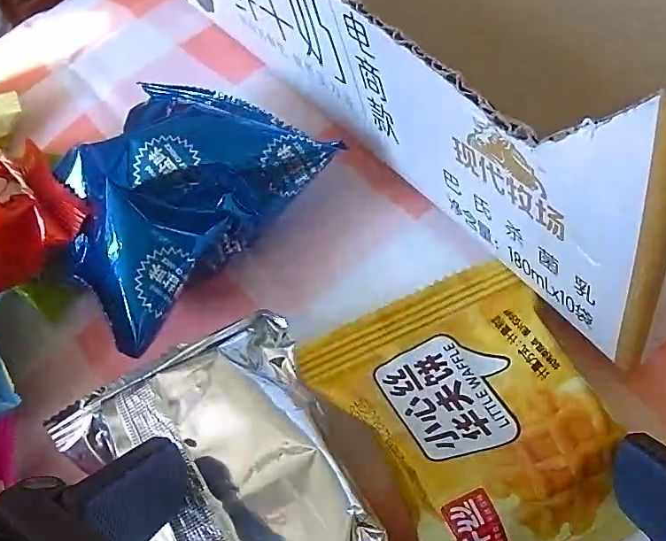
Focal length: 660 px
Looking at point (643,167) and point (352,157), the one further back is point (352,157).
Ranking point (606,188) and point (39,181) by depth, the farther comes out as point (39,181).
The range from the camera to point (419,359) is fourteen centimetres.
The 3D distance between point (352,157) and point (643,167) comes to fourteen centimetres.
